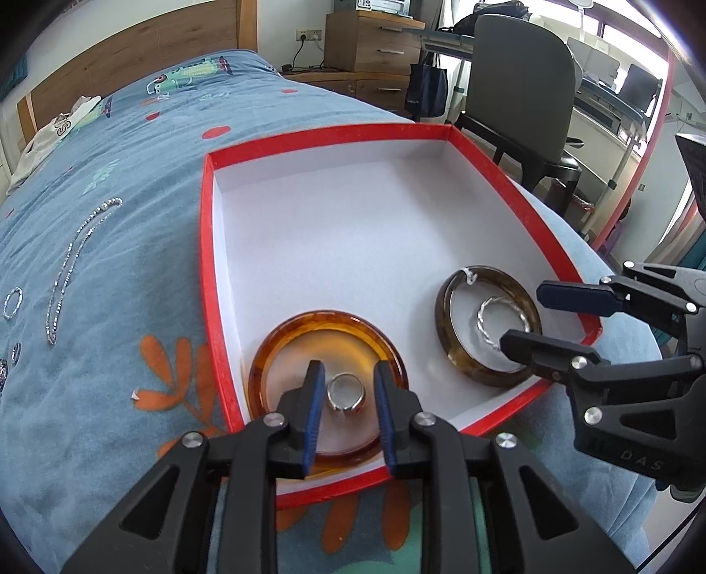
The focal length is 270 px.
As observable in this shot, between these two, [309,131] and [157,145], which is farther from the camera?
[157,145]

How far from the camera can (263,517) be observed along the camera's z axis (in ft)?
0.14

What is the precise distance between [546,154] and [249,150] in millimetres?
859

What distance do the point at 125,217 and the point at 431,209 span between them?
271 millimetres

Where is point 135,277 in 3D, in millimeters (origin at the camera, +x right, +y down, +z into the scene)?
(-146, -14, 143)

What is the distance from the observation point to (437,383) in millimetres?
125

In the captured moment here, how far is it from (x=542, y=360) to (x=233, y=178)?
0.23 metres

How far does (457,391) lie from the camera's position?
122 mm

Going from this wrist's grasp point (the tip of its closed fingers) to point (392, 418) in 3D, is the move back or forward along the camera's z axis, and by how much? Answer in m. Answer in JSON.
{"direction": "back", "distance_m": 0.052}

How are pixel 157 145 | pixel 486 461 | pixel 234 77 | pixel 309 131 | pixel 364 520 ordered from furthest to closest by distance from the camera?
pixel 234 77, pixel 157 145, pixel 309 131, pixel 364 520, pixel 486 461

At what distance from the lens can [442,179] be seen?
21.2cm

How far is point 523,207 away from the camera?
0.15 metres

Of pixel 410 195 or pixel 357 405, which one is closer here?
pixel 357 405

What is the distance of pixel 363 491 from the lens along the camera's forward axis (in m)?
0.09

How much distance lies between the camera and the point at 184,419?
10.0cm

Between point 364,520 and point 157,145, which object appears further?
point 157,145

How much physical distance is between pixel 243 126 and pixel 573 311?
0.42 m

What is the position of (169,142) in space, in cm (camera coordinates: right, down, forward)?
(-26.7, -23.0, 28.8)

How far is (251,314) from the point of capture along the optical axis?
137 mm

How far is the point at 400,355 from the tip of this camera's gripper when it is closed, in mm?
26

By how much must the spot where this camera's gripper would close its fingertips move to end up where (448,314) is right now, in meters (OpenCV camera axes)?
(0.053, -0.026, 0.006)

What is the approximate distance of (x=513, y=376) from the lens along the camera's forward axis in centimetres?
11.8

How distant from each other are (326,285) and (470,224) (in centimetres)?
12.3

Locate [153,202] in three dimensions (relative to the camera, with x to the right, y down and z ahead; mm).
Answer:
(-181, -88, 192)

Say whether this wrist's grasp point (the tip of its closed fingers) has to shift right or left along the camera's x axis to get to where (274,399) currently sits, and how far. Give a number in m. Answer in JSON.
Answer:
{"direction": "left", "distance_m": 0.034}

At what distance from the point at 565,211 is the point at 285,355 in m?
1.29

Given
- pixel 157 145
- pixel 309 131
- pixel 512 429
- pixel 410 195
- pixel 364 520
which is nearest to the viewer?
pixel 364 520
